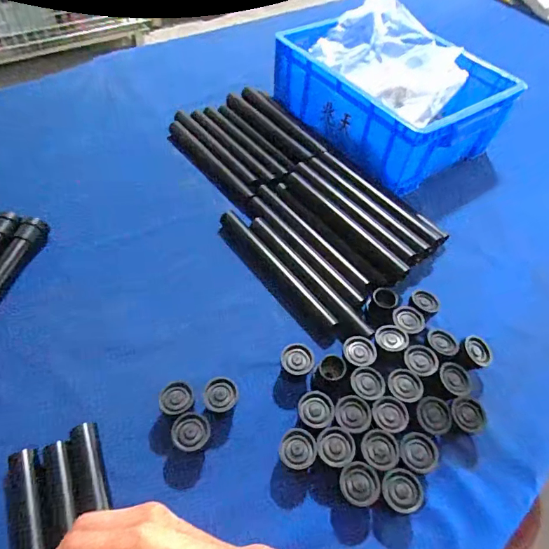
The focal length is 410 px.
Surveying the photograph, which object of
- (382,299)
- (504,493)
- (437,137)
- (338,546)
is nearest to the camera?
(338,546)

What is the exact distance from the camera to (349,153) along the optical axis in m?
0.69

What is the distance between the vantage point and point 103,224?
56.3 cm

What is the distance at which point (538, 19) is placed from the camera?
110.2 centimetres

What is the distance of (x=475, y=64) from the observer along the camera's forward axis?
679mm

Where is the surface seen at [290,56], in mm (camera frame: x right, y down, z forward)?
(27, -362, 677)

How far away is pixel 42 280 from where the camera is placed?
507mm

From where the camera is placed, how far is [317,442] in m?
0.39

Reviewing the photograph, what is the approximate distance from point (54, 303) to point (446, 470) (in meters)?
0.47

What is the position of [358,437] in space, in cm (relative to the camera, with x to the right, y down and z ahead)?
(8.0, 15.5, 39.5)

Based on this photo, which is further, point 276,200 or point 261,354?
point 276,200

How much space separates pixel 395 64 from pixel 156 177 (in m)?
0.47

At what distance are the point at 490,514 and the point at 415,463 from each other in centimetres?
9.1

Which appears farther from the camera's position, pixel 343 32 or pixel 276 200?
pixel 343 32

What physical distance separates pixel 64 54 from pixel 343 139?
1940 millimetres

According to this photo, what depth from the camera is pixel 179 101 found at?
880 mm

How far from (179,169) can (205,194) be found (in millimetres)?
79

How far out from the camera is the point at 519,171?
1.34 meters

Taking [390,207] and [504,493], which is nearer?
[504,493]

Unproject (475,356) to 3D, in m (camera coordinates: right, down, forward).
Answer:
(0.220, 0.089, 0.452)

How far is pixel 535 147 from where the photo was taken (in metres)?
1.27

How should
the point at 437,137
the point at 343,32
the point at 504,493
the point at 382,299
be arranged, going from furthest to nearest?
the point at 343,32 > the point at 437,137 > the point at 382,299 > the point at 504,493

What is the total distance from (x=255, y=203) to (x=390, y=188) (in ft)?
0.70
